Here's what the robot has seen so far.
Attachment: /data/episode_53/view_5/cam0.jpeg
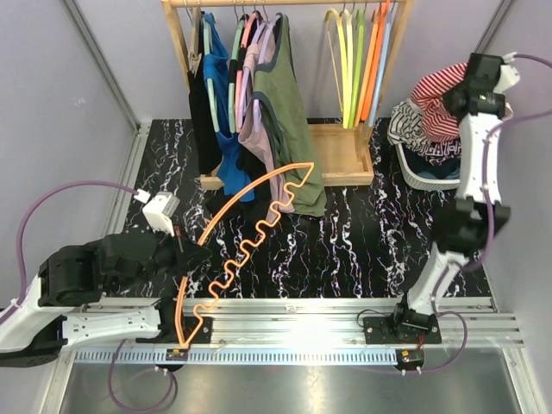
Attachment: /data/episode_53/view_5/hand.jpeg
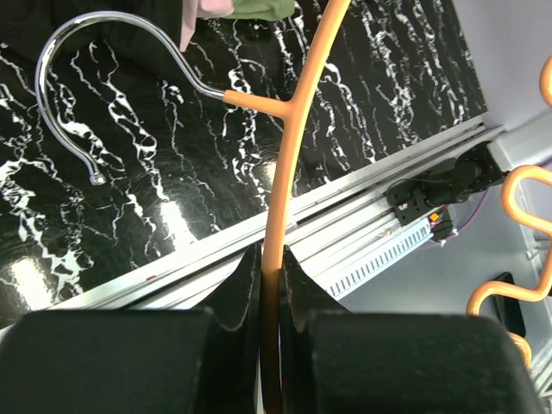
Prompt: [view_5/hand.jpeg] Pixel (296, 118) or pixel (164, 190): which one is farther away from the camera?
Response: pixel (164, 190)

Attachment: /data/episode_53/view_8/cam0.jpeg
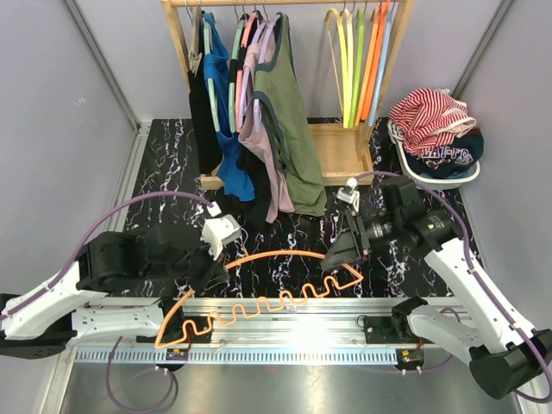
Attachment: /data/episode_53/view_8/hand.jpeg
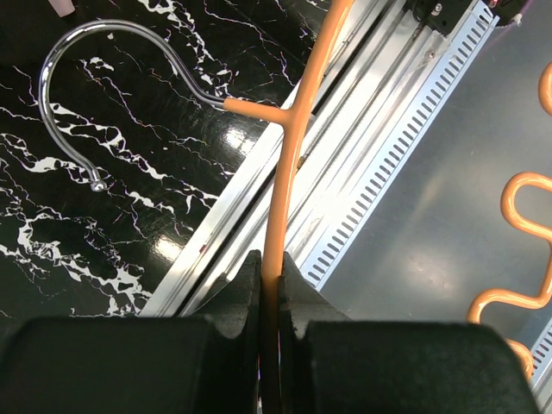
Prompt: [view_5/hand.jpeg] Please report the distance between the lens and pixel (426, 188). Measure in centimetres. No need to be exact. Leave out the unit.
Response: 59

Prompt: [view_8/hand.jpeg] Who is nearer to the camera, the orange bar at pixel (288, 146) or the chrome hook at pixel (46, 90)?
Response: orange bar

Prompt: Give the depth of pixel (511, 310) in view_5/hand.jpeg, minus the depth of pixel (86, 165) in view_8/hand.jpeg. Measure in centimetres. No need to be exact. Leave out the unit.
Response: 34

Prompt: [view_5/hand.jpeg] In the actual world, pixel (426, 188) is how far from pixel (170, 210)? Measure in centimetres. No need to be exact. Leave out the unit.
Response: 44

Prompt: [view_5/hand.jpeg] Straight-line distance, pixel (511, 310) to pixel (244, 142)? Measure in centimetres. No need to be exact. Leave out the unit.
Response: 67

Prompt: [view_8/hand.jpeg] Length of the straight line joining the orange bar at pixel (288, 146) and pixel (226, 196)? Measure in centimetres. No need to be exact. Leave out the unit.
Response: 30

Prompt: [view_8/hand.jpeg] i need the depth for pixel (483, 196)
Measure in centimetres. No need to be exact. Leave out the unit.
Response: 46

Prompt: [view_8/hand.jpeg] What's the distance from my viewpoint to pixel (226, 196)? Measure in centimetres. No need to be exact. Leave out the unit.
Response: 40

